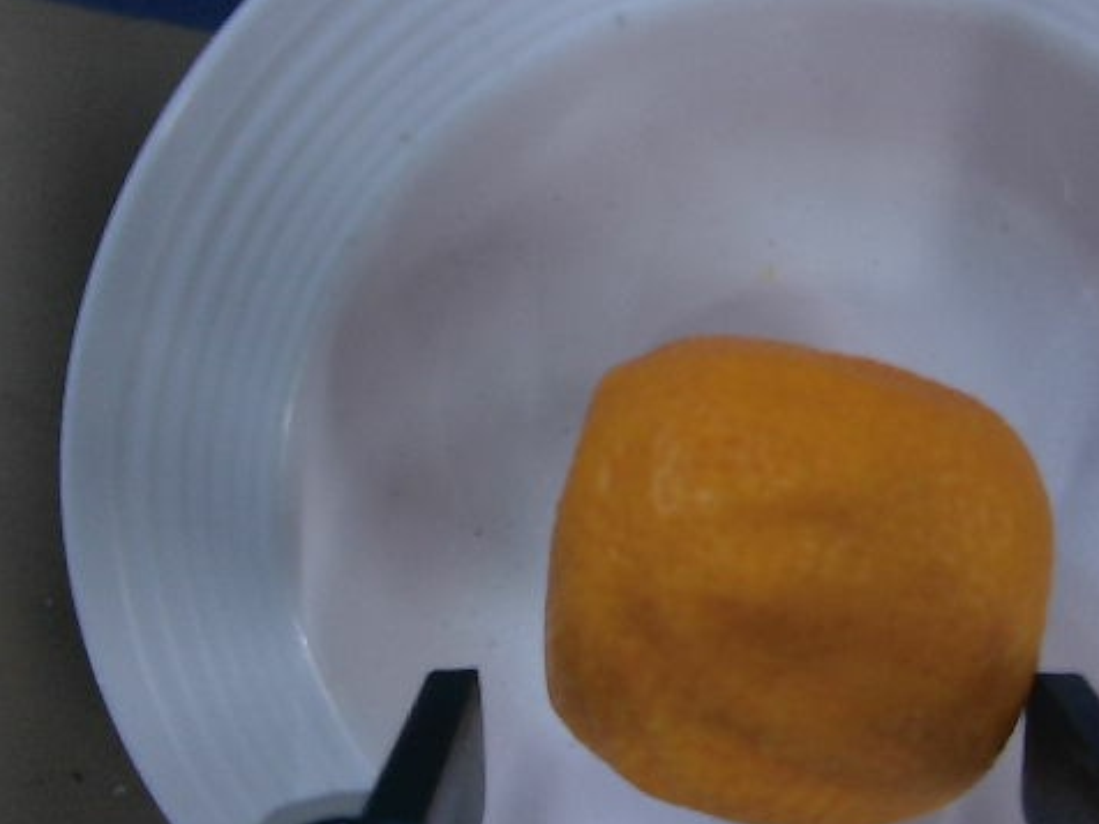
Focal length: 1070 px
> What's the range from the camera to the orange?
0.134 metres
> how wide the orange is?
0.067 metres
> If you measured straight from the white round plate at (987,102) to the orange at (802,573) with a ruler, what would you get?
0.082 metres
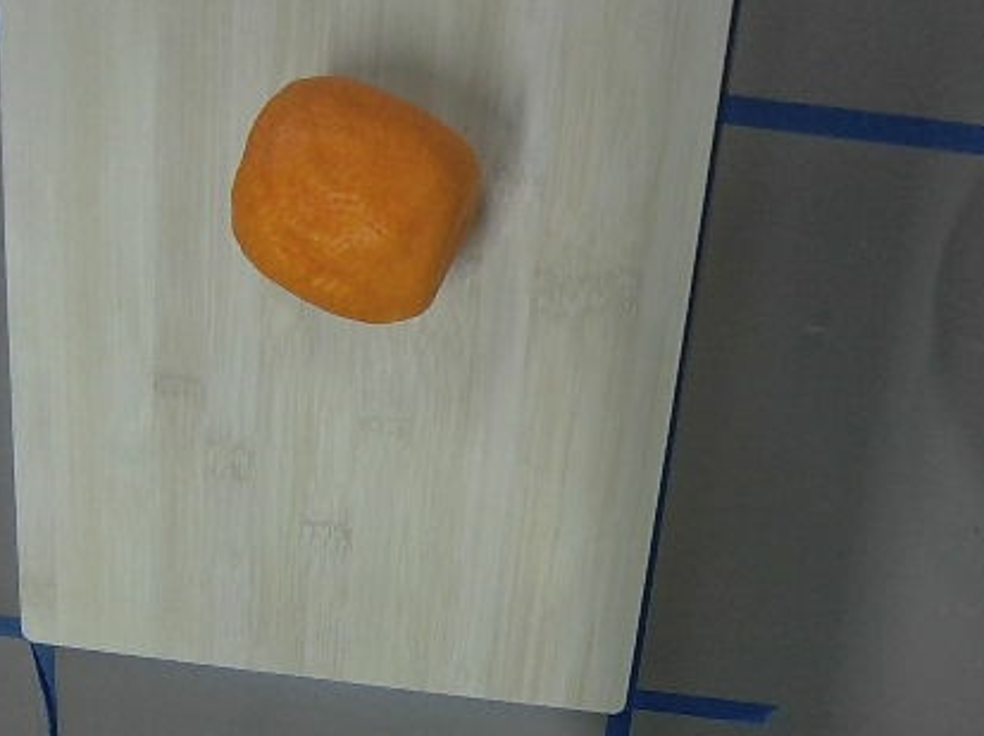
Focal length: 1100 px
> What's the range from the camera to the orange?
0.317 metres
